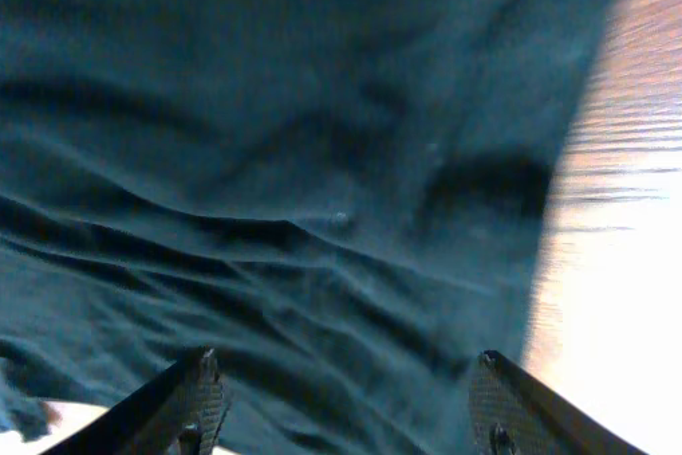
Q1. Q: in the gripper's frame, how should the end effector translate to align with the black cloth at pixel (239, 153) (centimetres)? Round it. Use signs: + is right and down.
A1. -4, -2

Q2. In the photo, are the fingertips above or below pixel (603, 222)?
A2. below

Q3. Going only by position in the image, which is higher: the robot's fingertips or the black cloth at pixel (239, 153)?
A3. the black cloth at pixel (239, 153)

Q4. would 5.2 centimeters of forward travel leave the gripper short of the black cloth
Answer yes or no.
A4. yes

